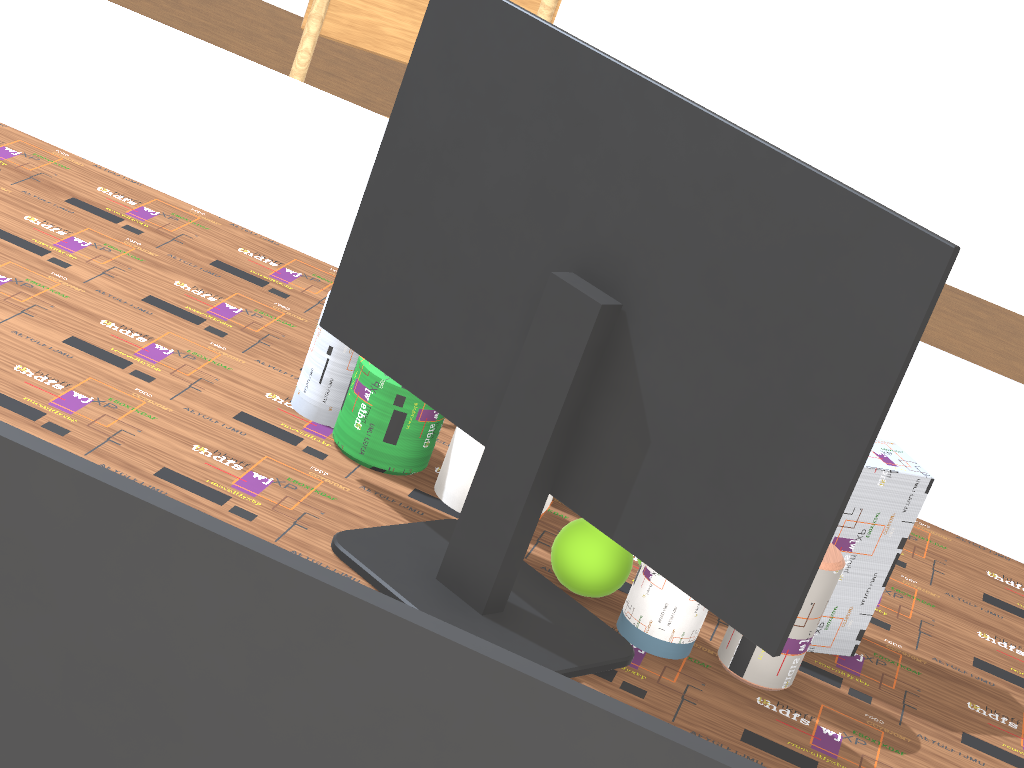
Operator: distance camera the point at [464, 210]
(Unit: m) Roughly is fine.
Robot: 1.7 m
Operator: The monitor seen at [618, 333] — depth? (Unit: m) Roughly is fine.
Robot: 1.6 m
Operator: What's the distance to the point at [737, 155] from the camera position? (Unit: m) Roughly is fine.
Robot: 1.6 m
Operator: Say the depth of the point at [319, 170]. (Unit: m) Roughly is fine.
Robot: 2.4 m
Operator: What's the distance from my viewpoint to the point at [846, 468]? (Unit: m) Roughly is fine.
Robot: 1.5 m
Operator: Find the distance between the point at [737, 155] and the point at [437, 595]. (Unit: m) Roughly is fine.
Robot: 0.4 m
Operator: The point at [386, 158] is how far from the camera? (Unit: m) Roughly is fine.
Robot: 1.8 m
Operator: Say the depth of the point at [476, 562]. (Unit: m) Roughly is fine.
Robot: 1.7 m
